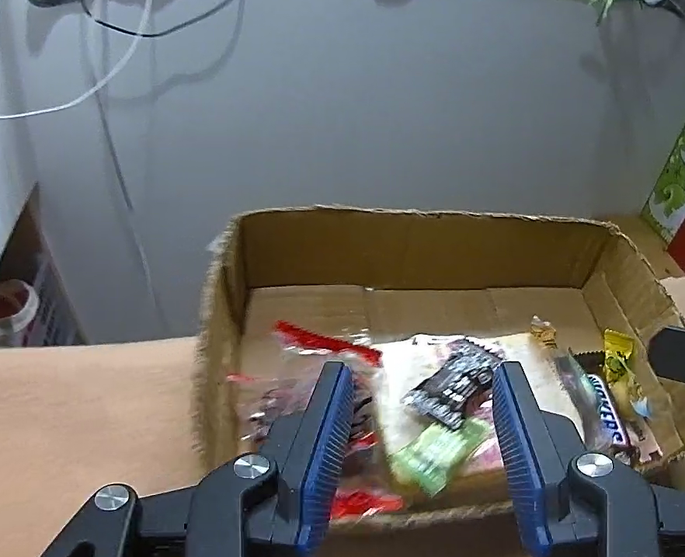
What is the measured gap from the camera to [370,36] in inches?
21.51

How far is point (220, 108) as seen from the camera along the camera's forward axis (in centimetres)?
58.5

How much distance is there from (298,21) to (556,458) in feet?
1.872

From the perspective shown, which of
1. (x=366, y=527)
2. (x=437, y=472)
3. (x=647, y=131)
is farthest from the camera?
(x=647, y=131)

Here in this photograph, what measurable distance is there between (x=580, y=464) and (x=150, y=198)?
0.687m

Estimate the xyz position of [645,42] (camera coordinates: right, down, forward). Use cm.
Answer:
(47.2, -38.0, 58.2)

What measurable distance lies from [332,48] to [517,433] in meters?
0.568

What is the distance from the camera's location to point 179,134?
600 millimetres

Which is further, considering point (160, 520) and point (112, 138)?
point (112, 138)

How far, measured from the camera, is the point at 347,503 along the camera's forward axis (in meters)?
0.169

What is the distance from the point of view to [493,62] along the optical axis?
1.943ft

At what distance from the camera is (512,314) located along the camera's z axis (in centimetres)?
30.7

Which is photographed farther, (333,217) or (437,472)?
(333,217)

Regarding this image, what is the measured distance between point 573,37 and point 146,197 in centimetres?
66.9

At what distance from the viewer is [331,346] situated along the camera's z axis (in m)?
0.209

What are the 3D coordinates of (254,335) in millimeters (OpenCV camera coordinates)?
(-53, 34, 283)

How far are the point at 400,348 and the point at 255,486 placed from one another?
0.173 m

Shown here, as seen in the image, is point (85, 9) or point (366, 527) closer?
point (366, 527)

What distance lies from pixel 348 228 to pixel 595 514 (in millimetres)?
233

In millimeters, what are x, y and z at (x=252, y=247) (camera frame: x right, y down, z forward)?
(-54, -18, 283)

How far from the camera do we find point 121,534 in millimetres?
62

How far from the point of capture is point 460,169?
0.713 metres

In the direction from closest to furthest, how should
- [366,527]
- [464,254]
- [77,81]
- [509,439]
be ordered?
[509,439] < [366,527] < [464,254] < [77,81]
